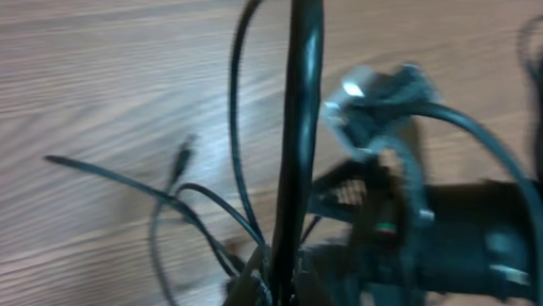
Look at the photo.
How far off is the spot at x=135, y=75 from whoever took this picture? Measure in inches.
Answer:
Approximately 13.9 in.
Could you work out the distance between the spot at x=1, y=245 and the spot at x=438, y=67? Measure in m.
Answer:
Somewhere around 0.522 m.
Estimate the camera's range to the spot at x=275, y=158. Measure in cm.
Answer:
About 38.3 cm from the camera.
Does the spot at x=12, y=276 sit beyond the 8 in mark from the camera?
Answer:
yes
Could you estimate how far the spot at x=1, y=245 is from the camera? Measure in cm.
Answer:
Roughly 31.2 cm.
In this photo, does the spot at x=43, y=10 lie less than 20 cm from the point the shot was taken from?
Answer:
no
